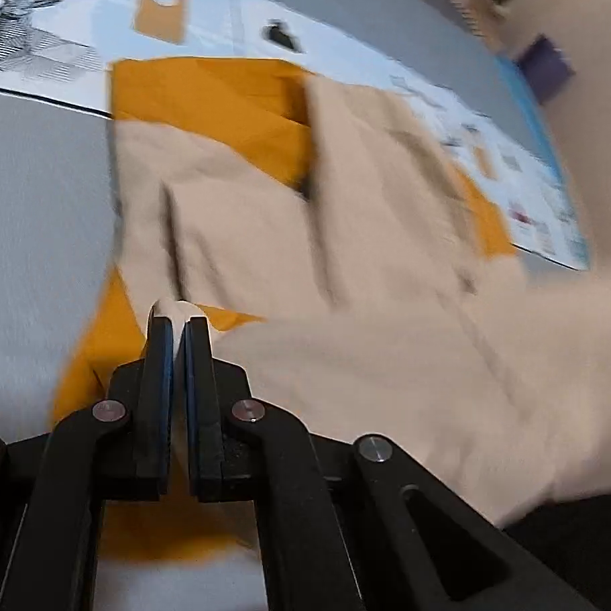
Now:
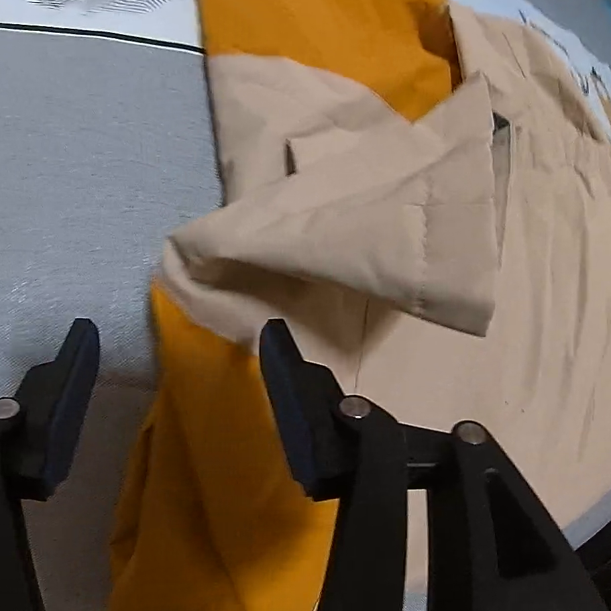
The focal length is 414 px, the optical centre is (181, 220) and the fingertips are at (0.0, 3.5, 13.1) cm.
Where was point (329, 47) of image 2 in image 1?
[206, 116]
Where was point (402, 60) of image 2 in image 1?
[264, 126]
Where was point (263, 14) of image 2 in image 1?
[157, 89]
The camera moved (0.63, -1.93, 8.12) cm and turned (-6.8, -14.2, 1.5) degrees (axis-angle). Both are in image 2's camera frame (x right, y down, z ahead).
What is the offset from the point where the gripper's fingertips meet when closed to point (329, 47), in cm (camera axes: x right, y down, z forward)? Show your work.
Match in image 1: (206, 116)
Lens distortion: too large to triangulate
Depth: about 23.6 cm
Right of the camera: about 9.5 cm
Down from the camera: about -11.1 cm
Offset = (right, down, depth) - fingertips = (9.5, -11.1, 23.6) - (0.0, 3.5, 13.1) = (9.5, -14.6, 10.5) cm
Between the fingers? no
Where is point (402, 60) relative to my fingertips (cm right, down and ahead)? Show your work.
Match in image 1: (264, 126)
Lens distortion: too large to triangulate
Depth: about 24.4 cm
Right of the camera: about 15.5 cm
Down from the camera: about -11.3 cm
Offset = (right, down, depth) - fingertips = (15.5, -11.3, 24.4) - (0.0, 3.5, 13.1) = (15.5, -14.8, 11.3) cm
Between the fingers? no
